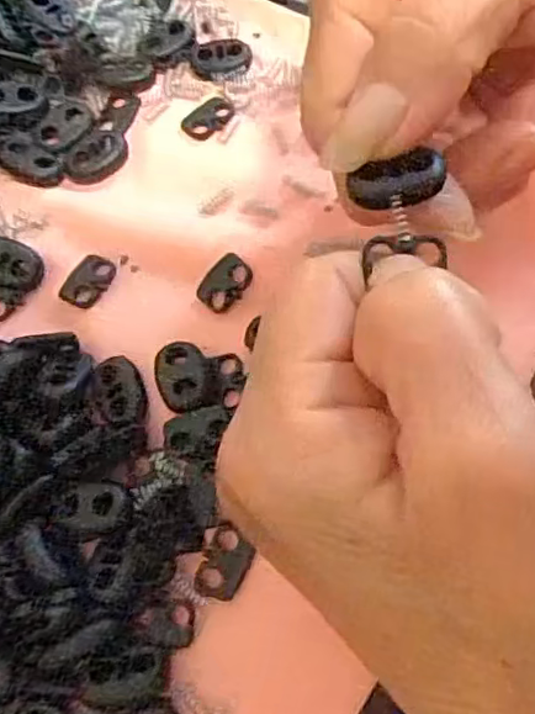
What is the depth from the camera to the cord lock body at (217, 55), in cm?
25.7
